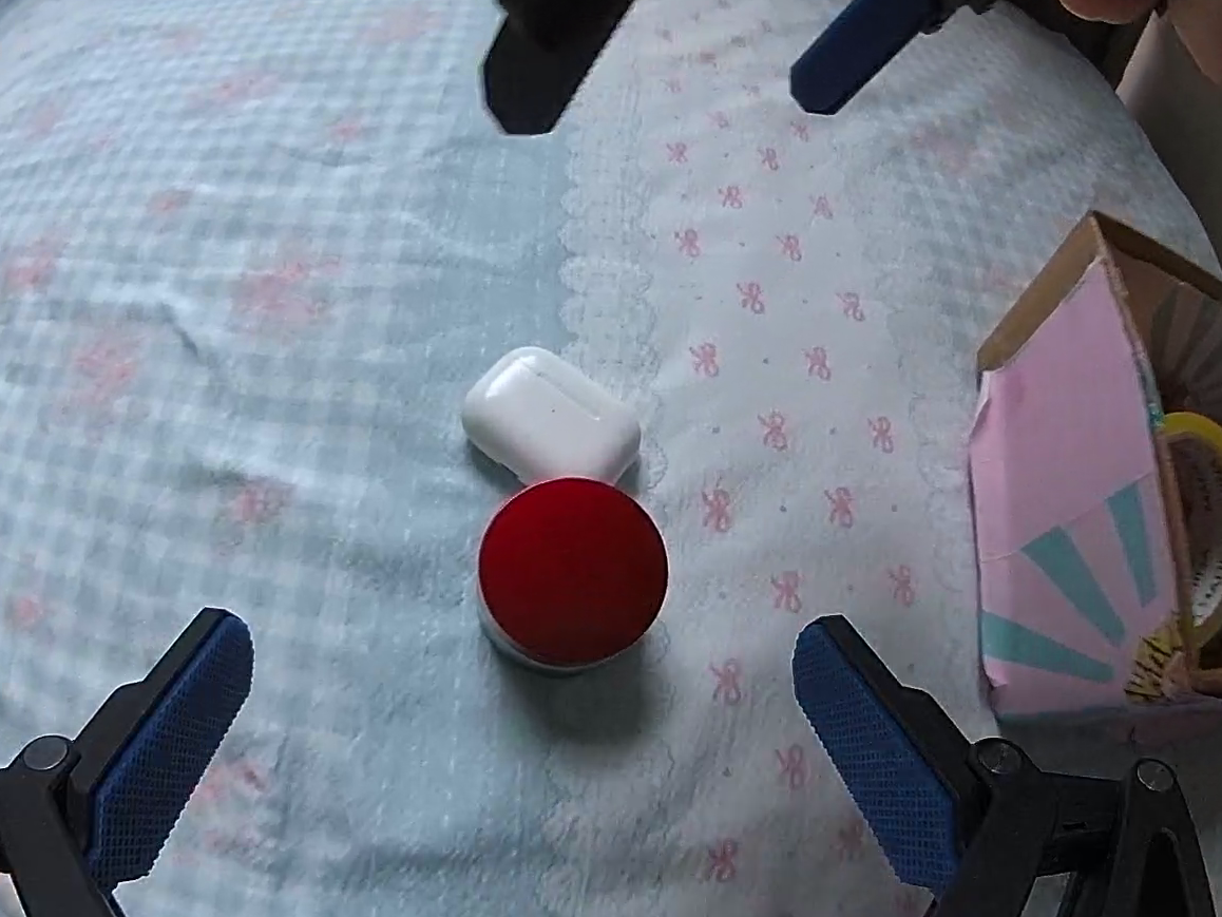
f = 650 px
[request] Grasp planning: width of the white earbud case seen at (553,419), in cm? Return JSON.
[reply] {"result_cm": 6.3}
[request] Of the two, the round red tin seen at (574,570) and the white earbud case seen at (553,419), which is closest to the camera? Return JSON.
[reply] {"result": "round red tin"}
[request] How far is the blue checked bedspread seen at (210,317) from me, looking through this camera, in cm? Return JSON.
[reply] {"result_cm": 26.3}
